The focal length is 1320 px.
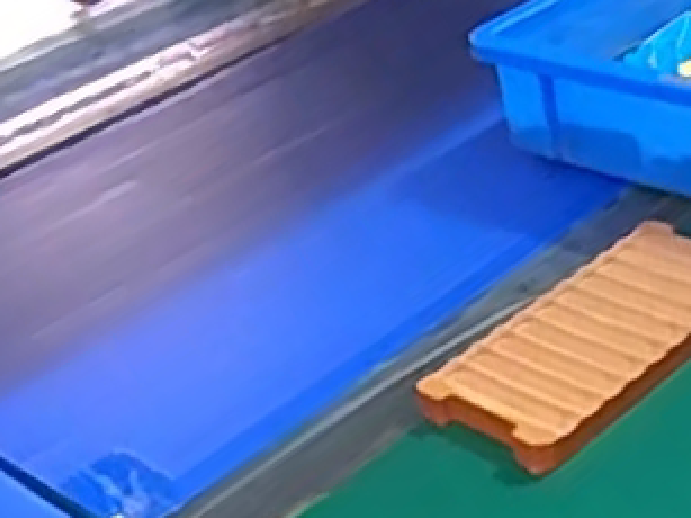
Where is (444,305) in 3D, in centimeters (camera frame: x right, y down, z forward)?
(5.1, 2.4, 67.7)

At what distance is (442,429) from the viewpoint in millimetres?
582

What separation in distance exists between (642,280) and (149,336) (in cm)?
26.0

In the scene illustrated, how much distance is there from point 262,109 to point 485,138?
0.575 ft

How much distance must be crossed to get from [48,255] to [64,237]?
19mm

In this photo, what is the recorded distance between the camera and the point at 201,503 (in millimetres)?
563

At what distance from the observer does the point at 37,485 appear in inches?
23.26

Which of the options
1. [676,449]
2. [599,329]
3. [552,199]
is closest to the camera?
[676,449]

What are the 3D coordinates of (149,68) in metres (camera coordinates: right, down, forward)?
(-0.158, -0.154, 1.060)

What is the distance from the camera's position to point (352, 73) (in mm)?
960

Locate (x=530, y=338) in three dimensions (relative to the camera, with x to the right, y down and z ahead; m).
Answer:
(0.085, 0.037, 0.607)

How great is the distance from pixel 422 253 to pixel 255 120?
22.5cm

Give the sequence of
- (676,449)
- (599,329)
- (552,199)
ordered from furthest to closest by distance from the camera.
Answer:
(552,199) → (599,329) → (676,449)

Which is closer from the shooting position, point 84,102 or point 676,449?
point 676,449

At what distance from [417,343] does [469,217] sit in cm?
13.7

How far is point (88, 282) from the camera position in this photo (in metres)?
0.770

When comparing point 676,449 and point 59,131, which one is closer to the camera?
point 676,449

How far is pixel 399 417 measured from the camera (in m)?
0.593

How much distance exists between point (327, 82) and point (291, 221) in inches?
7.46

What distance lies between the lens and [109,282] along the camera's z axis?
769 mm

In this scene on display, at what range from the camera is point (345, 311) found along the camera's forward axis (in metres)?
0.692

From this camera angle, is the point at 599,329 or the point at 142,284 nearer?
the point at 599,329

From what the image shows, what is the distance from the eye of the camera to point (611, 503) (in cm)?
52.8
